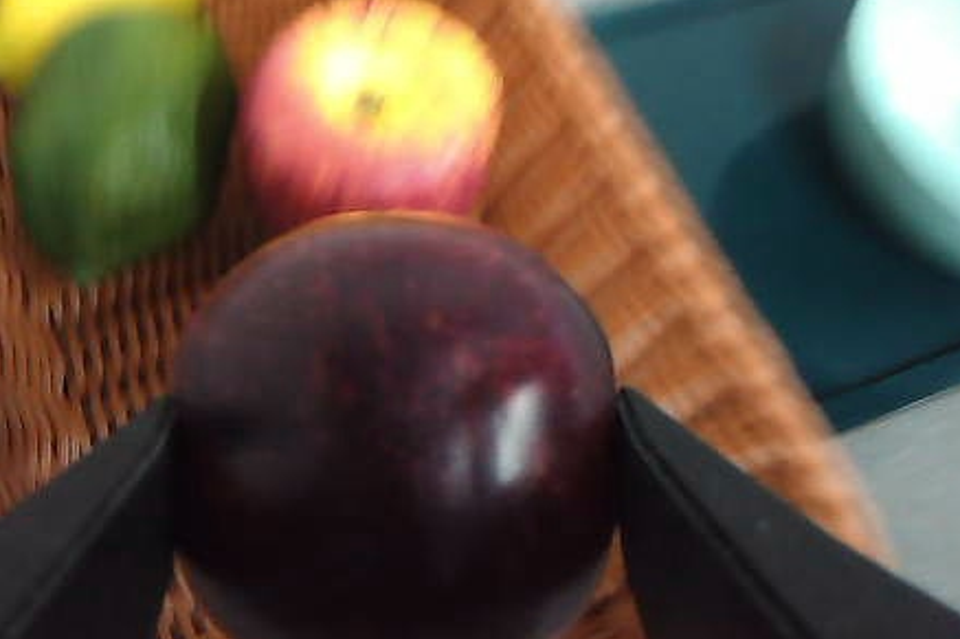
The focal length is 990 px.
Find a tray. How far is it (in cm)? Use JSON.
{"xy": [723, 62], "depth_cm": 35.9}
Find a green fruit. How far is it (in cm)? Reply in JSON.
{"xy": [124, 126], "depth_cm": 25.4}
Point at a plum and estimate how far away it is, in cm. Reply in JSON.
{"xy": [396, 451], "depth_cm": 9.9}
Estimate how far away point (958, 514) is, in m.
0.287
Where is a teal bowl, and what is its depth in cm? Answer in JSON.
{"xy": [958, 93], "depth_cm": 35.4}
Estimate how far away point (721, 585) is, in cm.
8.7
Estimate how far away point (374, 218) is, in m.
0.124
